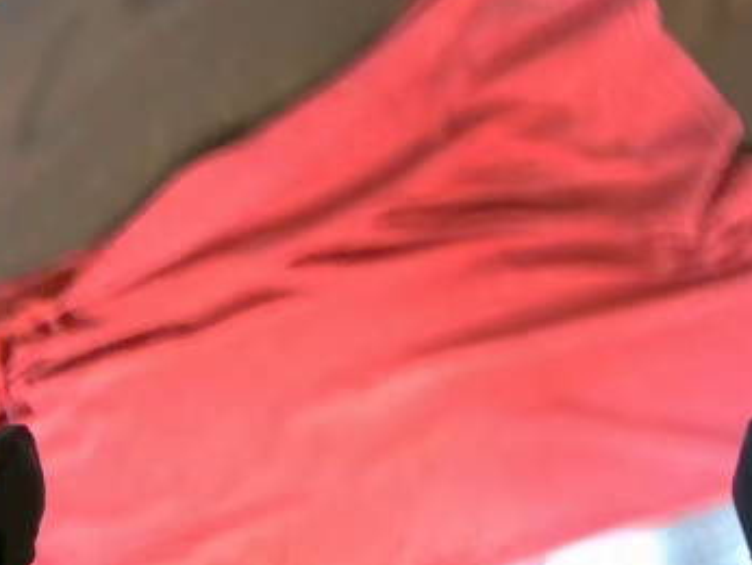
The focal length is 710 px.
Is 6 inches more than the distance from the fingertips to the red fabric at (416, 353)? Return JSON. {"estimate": false}
